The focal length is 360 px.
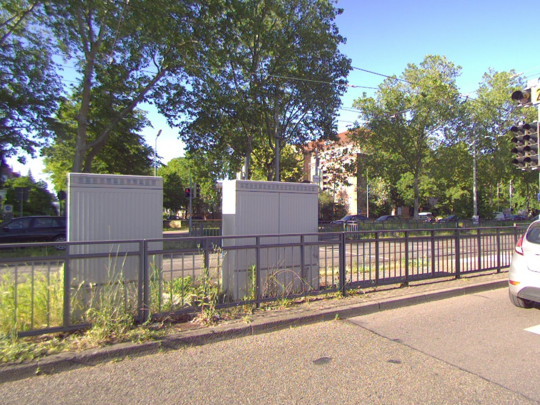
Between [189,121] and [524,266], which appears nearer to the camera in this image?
[524,266]

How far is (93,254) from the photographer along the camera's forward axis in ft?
12.6

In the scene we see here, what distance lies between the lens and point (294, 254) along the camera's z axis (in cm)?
534

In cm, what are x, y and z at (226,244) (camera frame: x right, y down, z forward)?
(-56, 53, 470)

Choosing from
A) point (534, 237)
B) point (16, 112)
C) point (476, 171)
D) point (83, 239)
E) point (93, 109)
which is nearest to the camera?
point (83, 239)

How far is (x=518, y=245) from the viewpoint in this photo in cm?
484

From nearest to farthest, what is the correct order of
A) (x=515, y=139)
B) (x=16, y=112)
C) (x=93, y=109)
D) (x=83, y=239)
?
(x=83, y=239) → (x=515, y=139) → (x=93, y=109) → (x=16, y=112)

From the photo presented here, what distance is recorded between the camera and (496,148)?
4077cm

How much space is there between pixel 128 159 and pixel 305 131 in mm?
21620

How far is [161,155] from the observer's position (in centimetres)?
4023

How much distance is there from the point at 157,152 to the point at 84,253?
38.2 meters

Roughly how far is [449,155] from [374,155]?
11811mm

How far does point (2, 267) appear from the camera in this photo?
8788mm

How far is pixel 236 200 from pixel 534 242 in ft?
13.3

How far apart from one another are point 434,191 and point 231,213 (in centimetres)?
6226

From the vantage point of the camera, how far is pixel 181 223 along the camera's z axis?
129ft

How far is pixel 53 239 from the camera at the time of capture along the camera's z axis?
12.0ft

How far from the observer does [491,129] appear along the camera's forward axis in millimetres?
40616

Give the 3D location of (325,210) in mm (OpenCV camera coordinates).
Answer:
(7638, 1094, 48914)

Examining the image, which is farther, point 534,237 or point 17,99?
point 17,99

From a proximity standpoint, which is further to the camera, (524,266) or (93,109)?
(93,109)

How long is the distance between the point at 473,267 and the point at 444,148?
4003 cm

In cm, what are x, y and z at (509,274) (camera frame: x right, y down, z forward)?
(339, 98, 486)
